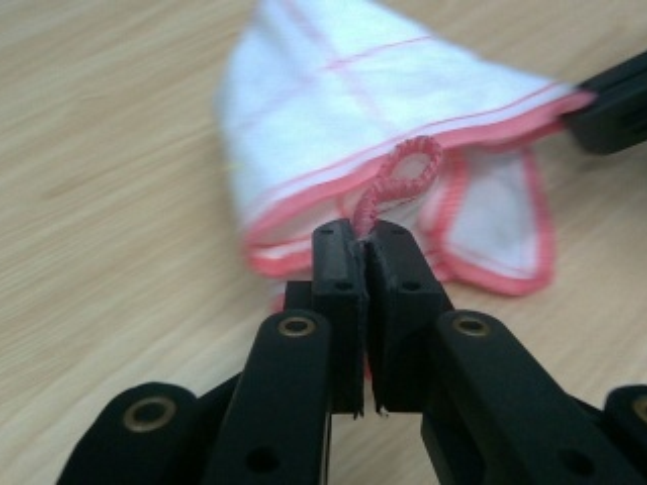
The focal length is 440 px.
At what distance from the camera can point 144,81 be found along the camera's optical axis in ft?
0.844

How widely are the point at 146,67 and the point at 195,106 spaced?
5.5 cm

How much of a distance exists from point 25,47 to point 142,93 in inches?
4.59

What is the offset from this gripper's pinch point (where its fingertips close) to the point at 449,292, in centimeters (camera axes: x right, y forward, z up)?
(3.9, 5.0, -1.1)

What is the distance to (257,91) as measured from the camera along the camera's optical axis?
6.80 inches

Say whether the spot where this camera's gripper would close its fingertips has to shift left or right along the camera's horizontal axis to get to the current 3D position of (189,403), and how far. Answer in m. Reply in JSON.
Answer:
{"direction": "left", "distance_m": 0.026}

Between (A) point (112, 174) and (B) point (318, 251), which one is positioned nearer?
(B) point (318, 251)

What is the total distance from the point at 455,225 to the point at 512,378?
4.24 inches

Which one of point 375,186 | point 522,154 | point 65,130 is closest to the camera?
point 375,186

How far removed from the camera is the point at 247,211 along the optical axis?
0.468ft

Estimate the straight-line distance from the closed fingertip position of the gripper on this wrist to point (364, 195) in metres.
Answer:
0.031

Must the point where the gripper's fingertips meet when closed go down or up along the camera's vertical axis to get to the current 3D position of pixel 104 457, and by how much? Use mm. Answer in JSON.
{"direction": "down", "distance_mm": 18}

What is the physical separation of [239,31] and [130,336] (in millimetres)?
207

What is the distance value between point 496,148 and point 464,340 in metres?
0.110

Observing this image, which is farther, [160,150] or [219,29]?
[219,29]

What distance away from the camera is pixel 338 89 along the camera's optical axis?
0.161 meters

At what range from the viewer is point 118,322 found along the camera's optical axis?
6.61 inches

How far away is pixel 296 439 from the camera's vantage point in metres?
0.051

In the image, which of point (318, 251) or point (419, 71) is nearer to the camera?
point (318, 251)

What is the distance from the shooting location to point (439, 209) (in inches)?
6.33

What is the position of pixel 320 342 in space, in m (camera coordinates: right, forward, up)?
(-0.001, 0.069, -0.016)

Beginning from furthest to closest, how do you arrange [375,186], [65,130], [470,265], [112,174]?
[65,130], [112,174], [470,265], [375,186]

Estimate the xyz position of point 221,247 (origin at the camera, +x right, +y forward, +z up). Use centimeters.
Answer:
(-4.3, 18.4, -0.2)

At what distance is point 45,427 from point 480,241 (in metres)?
0.167

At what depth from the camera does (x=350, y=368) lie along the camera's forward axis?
0.081m

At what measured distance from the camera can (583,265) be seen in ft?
0.541

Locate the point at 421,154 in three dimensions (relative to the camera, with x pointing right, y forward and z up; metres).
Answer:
(0.030, 0.136, 0.027)
